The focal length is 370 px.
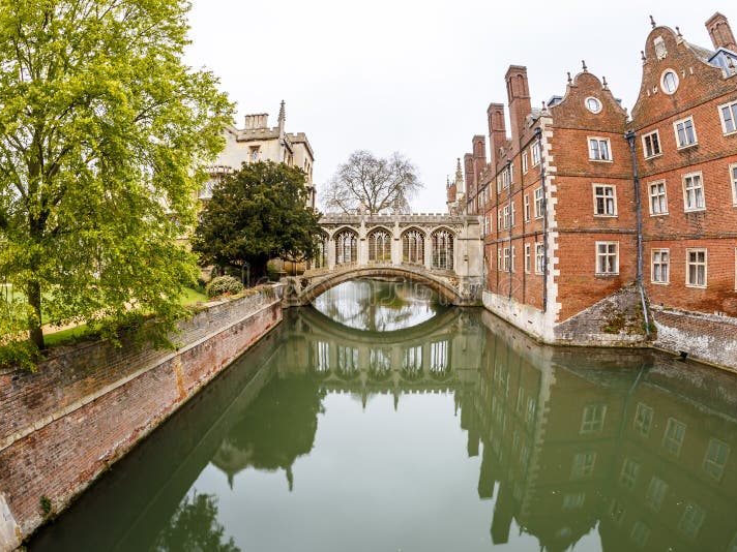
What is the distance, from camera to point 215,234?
20420mm

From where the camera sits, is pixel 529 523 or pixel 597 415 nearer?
pixel 529 523

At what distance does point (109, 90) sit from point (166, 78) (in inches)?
55.2

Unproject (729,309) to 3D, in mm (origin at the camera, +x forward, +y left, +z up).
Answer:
(11675, -11713, -1093)

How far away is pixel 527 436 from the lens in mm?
8807

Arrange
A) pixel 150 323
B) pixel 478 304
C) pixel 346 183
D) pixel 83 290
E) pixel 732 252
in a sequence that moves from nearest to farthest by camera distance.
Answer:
1. pixel 83 290
2. pixel 150 323
3. pixel 732 252
4. pixel 478 304
5. pixel 346 183

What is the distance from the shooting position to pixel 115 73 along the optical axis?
5.64m

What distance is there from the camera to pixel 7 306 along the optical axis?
206 inches

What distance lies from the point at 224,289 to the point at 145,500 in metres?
12.7

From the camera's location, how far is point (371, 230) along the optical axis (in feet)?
94.4

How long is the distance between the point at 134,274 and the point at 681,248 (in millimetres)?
17401

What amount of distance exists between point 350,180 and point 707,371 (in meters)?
34.3

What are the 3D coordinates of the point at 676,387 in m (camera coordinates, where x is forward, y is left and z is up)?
(10.73, -9.15, -3.30)

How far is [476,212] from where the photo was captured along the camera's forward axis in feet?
100

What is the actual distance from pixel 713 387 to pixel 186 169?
14.8 meters

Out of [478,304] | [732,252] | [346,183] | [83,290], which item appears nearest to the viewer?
[83,290]

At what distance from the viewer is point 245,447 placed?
28.5ft

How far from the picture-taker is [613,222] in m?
15.7

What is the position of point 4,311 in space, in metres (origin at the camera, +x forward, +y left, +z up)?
(5.15, 4.92, -0.48)

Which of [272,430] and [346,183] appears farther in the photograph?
[346,183]

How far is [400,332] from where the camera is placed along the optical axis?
22.7 metres

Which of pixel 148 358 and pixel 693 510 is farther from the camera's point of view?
pixel 148 358

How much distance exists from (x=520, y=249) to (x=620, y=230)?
15.9ft
